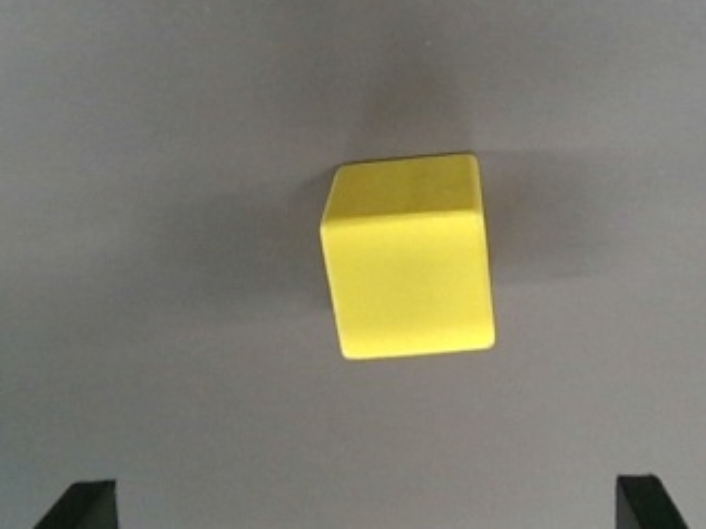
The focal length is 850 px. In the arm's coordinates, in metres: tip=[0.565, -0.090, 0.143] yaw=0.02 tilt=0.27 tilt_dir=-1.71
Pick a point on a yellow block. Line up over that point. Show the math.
Yellow block: at (402, 220)
Where the gripper would land: (399, 250)
Gap right in the picture ≈ 0.001 m
Gap up in the picture ≈ 0.009 m
Picture right, in the arm's axes = (cos(yaw), sin(yaw)) = (cos(0.02), sin(0.02)) = (1.000, 0.020)
Picture up, in the arm's axes = (-sin(yaw), cos(yaw)) = (-0.020, 1.000)
Move = gap right × picture right + gap up × picture up = 0.001 × (1.000, 0.020) + 0.009 × (-0.020, 1.000) = (0.001, 0.009) m
Target = tip + move = (0.565, -0.090) + (0.001, 0.009) = (0.566, -0.081) m
Distance to move = √(0.001² + 0.009²) = 0.009 m
Lined up to begin with (within 0.02 m)? 0.009 < 0.02, so yes
